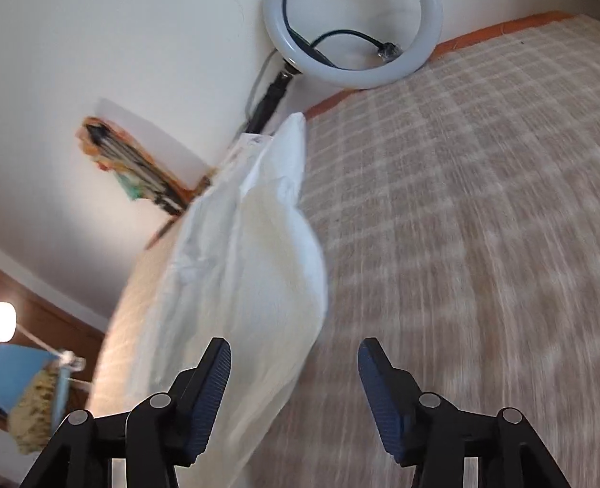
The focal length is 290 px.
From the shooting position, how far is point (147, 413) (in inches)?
2.49

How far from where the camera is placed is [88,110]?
50.4cm

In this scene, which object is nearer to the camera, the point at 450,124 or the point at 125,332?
the point at 450,124

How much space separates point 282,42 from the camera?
1.228 ft

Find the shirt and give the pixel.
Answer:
(247, 285)

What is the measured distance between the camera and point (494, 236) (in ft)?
0.438

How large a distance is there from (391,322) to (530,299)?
0.245 ft

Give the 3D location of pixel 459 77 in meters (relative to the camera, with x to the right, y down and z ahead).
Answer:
(0.164, -0.176, 0.241)

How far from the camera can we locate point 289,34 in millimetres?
373

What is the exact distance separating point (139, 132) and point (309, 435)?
0.655 meters

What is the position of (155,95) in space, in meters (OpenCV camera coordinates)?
(-0.284, -0.303, 0.491)

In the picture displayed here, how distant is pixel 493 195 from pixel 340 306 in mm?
119

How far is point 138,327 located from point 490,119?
56.1 cm

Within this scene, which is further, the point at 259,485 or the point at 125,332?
the point at 125,332

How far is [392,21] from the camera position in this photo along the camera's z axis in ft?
1.138

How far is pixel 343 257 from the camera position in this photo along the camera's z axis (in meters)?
0.209

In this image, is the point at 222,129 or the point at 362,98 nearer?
the point at 362,98

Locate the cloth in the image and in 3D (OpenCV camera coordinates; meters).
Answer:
(489, 236), at (0.101, -0.006, 0.136)

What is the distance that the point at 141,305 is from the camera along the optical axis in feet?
1.660
